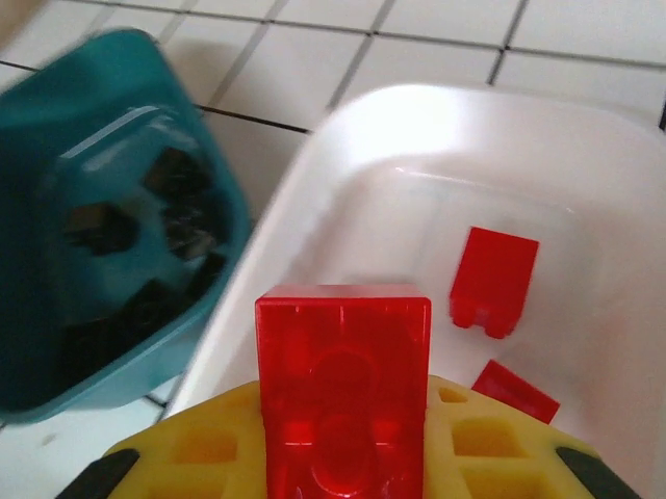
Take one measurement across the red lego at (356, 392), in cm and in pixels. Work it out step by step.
Real span: about 2.7 cm
Edge pixels: (260, 392), (427, 392)
Span in the image = 427 - 260 = 167 px
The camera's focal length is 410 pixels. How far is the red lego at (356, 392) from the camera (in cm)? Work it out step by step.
Distance = focal length * real span / span in the image = 410 * 2.7 / 167 = 6.6 cm
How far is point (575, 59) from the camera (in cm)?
26.3
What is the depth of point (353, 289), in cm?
7.3
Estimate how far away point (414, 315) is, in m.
0.065
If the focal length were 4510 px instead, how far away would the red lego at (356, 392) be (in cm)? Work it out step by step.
Distance = focal length * real span / span in the image = 4510 * 2.7 / 167 = 72.9 cm
